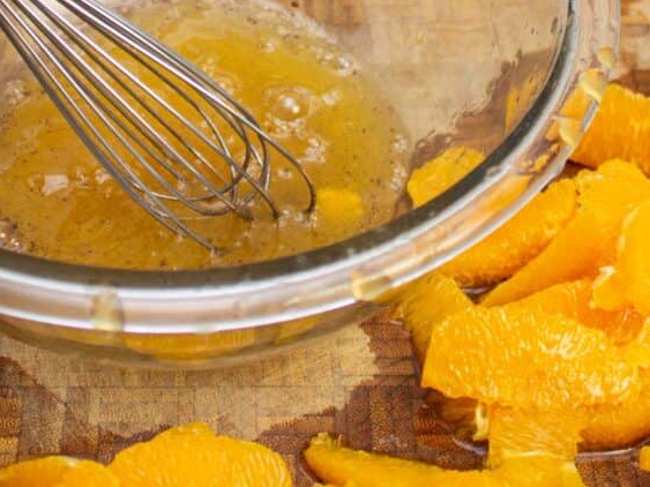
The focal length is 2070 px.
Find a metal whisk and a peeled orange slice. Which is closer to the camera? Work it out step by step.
Metal whisk: at (104, 69), depth ≈ 71.0 cm
Peeled orange slice: at (525, 359), depth ≈ 63.1 cm
Comparison: 63.1 < 71.0
Answer: peeled orange slice
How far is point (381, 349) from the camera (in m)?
0.669
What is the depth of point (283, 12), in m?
0.772
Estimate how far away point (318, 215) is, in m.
0.669
